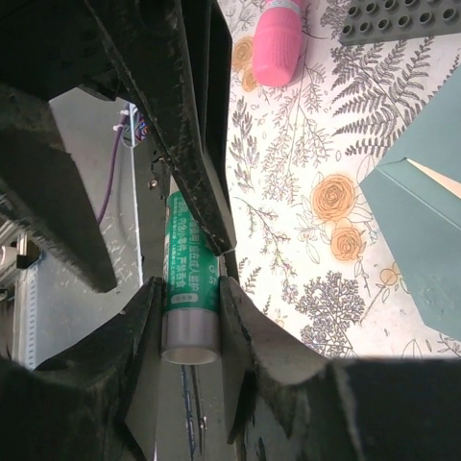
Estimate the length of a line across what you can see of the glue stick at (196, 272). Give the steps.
Real size ≈ 1.8 cm
Edges: (164, 272), (218, 272)
Size in the image = 218 − 164 = 54 px
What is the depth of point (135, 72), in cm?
9.7
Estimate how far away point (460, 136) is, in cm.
27.7
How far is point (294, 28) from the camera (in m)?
0.375
